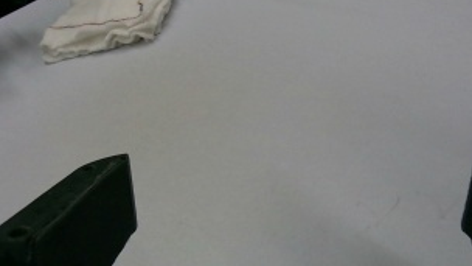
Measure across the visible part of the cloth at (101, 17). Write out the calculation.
Physical size ≈ 14.6 cm
Endpoints: (46, 31), (173, 1)
Size in the image = √((173 - 46)² + (31 - 1)²) = 130 px
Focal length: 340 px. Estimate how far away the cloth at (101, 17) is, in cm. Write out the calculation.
Depth = focal length · physical size / size in the image = 340 · 14.6 / 130 = 38.2 cm
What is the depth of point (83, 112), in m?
0.271
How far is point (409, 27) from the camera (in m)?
0.235
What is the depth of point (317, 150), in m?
0.183
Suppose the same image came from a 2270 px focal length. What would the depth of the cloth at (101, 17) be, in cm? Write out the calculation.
Depth = focal length · physical size / size in the image = 2270 · 14.6 / 130 = 254.9 cm
